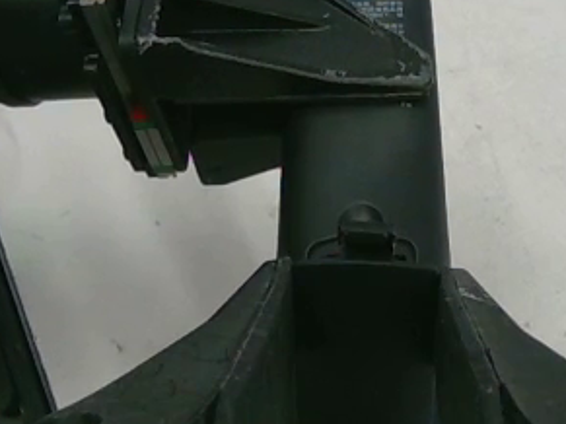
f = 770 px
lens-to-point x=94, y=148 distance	47 centimetres
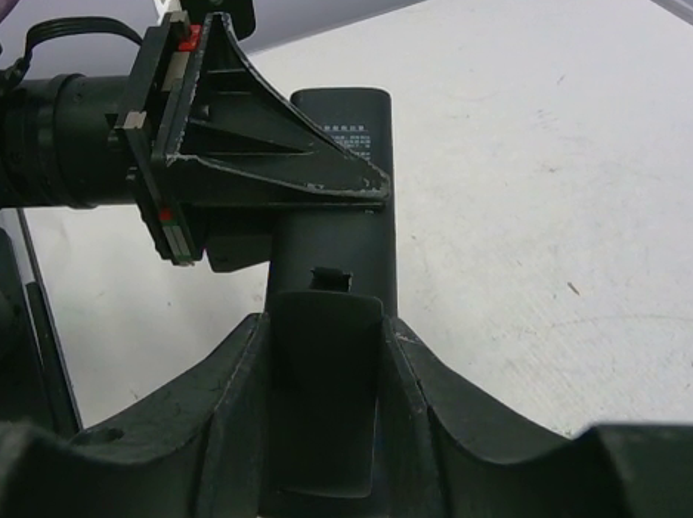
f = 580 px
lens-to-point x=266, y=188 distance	21 centimetres
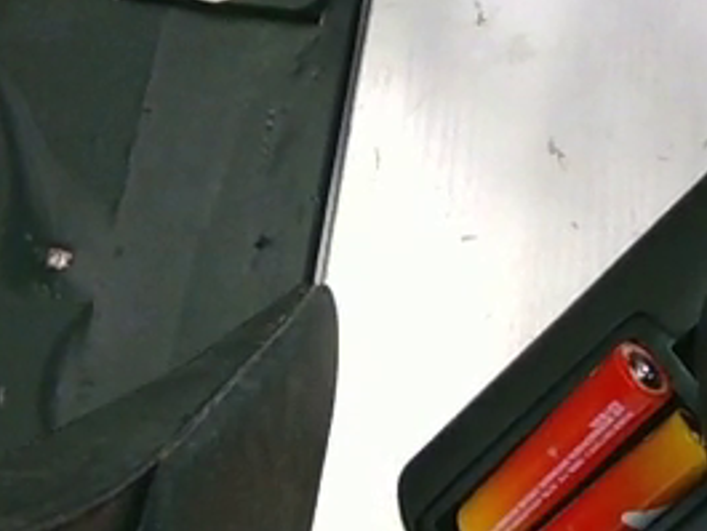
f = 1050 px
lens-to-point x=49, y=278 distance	34 centimetres
